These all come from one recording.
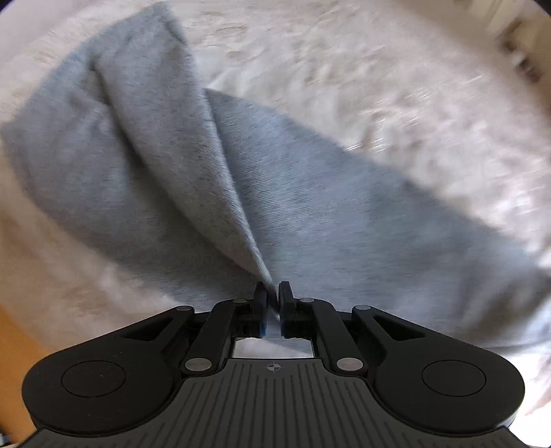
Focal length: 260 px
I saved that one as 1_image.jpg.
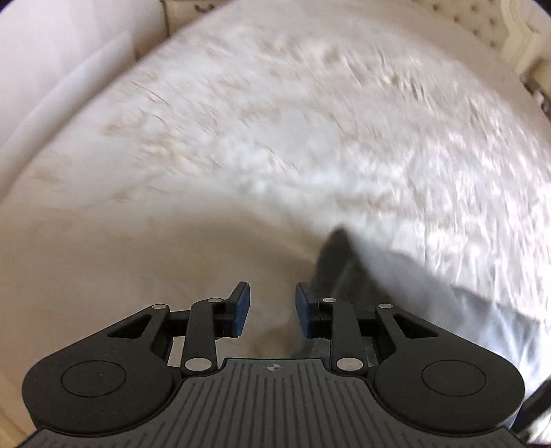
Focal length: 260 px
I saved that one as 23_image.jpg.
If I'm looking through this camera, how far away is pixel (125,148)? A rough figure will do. roughly 253 millimeters
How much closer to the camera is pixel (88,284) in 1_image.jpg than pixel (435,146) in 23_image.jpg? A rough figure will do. 186 millimeters
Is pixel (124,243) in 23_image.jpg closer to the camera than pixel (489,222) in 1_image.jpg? yes
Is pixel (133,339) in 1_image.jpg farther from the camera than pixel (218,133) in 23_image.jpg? no
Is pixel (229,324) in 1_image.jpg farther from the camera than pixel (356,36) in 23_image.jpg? no
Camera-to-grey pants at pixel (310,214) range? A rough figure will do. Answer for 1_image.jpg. roughly 206 millimeters
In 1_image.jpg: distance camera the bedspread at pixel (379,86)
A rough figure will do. roughly 304 millimeters
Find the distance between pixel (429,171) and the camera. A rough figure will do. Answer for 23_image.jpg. roughly 323 millimeters
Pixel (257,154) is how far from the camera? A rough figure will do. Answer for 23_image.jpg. roughly 289 millimeters
